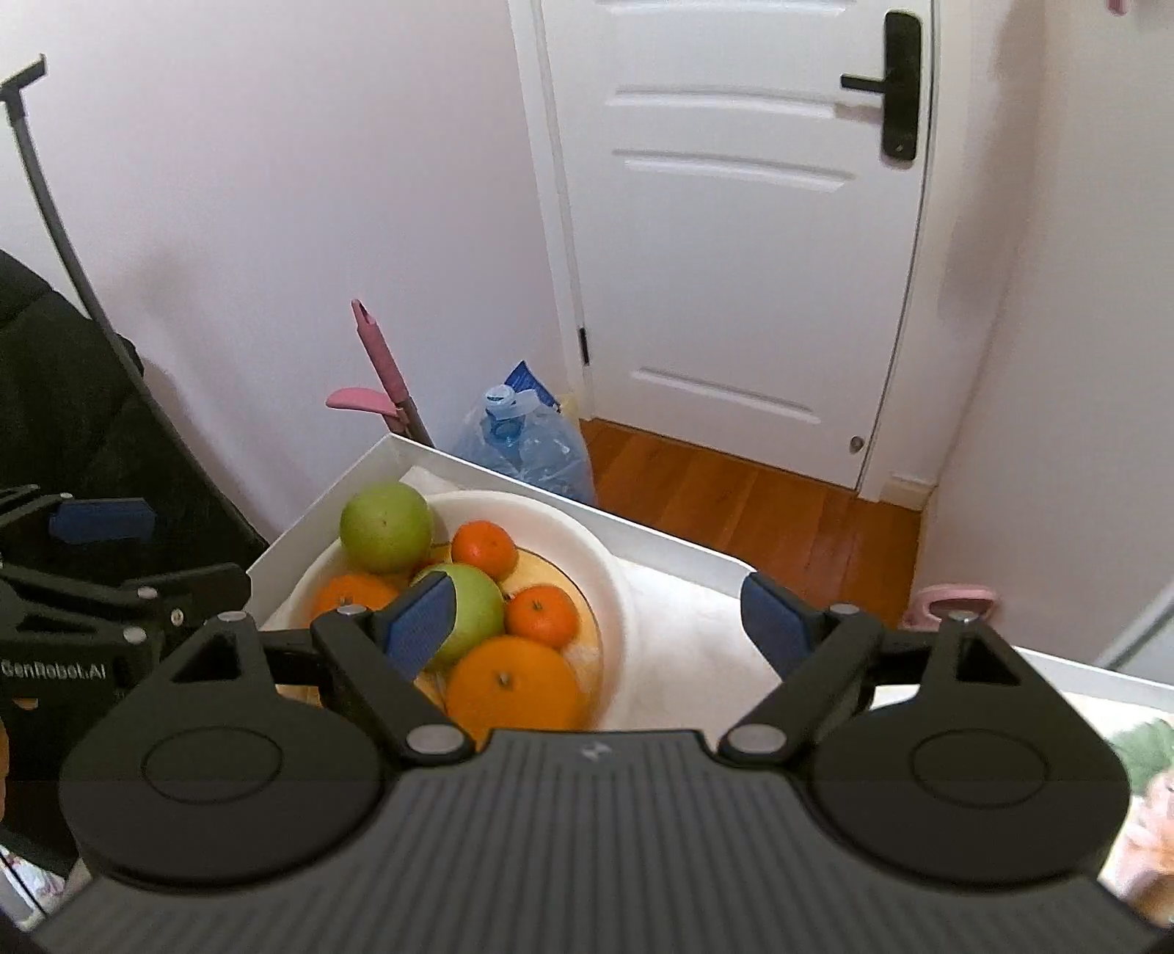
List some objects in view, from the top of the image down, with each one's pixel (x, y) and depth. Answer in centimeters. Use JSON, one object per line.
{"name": "black door handle", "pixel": [899, 88], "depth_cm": 64.2}
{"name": "white door", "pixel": [743, 230], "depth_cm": 99.6}
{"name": "pink handle", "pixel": [383, 362], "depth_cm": 49.2}
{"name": "pink handle", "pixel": [362, 399], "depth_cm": 54.6}
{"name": "clear plastic bag", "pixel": [513, 434], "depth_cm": 93.8}
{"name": "green apple", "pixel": [387, 527], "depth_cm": 26.5}
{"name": "white bowl", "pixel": [539, 528], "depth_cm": 31.2}
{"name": "orange fruit", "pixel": [484, 545], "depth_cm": 29.1}
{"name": "orange fruit", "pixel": [371, 591], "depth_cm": 26.0}
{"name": "green apple", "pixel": [480, 601], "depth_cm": 24.9}
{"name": "orange fruit", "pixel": [545, 614], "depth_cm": 26.0}
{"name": "pink handle", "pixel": [919, 616], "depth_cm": 56.2}
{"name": "orange fruit", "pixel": [503, 682], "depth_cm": 21.4}

